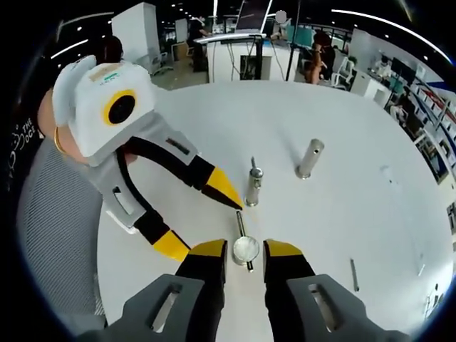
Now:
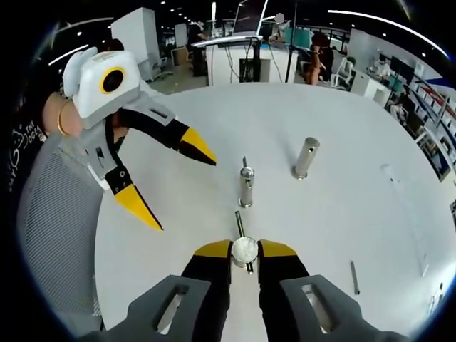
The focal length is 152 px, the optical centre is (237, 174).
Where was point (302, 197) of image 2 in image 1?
[305, 197]
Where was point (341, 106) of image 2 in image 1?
[343, 107]
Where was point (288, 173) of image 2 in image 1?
[292, 173]
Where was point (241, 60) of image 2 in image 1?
[242, 56]
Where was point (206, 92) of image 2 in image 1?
[208, 89]
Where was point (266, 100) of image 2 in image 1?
[269, 99]
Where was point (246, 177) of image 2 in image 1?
[255, 177]
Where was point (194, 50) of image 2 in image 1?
[195, 46]
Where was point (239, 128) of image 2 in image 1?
[243, 127]
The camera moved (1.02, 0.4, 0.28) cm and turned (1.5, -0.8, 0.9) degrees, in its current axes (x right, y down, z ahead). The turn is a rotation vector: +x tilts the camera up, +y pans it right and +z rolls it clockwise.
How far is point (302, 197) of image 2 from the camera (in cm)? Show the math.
Same point in image 1: (305, 197)
Lens distortion: too large to triangulate
Depth by eye: about 19.2 cm
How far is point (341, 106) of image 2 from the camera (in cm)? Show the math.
Same point in image 1: (343, 107)
Lens distortion: too large to triangulate
Depth by eye: about 39.1 cm
